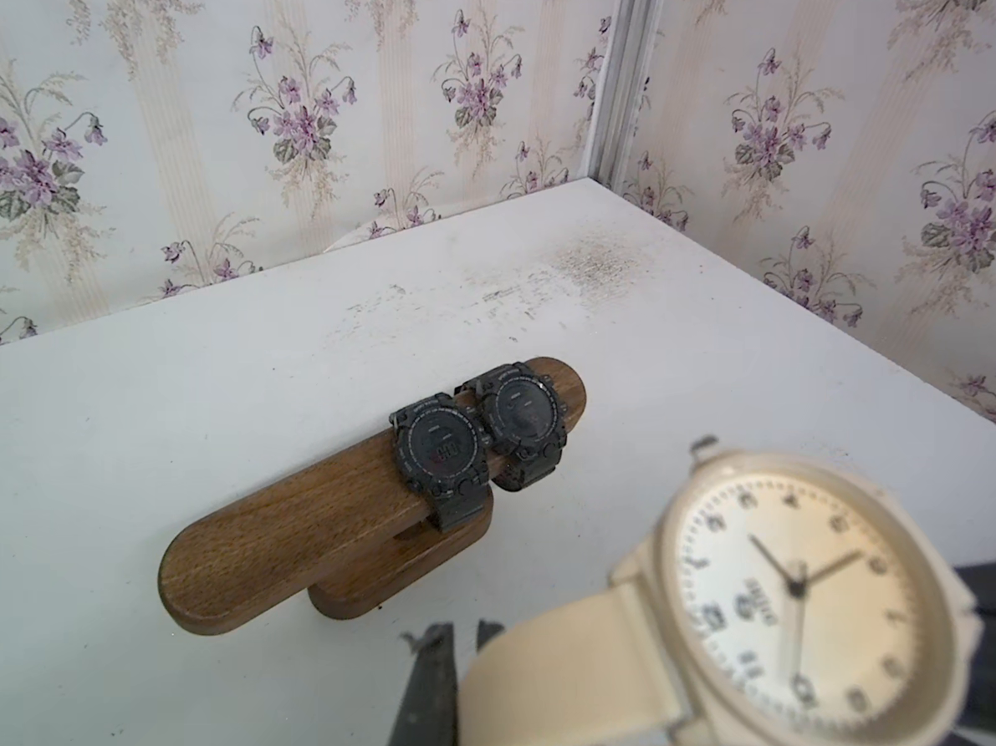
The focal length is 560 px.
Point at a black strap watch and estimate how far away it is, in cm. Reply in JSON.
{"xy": [441, 438], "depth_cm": 30.5}
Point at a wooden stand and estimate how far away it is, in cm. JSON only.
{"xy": [336, 532], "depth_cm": 27.9}
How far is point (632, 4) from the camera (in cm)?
70.8
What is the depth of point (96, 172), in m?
0.488
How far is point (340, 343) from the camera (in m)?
0.505
